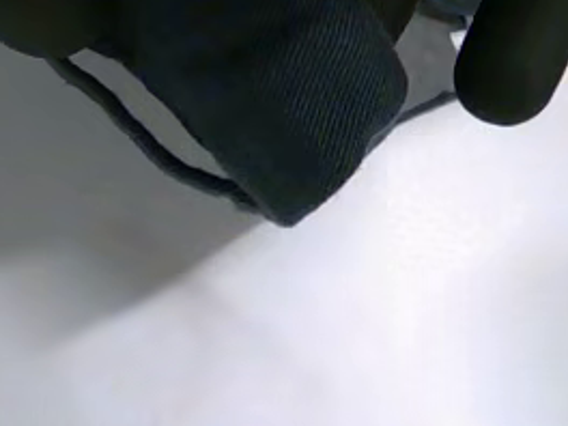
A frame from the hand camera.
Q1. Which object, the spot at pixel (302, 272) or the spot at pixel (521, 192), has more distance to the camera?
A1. spot at pixel (521, 192)

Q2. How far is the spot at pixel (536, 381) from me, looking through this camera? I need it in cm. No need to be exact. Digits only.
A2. 34

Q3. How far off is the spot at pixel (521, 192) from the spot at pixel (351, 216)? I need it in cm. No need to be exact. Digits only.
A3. 13

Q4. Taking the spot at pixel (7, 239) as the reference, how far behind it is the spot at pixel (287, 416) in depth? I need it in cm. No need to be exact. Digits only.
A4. 5

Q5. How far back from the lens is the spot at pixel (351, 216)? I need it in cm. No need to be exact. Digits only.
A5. 29

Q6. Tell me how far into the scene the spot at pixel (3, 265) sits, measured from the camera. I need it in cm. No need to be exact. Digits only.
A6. 19

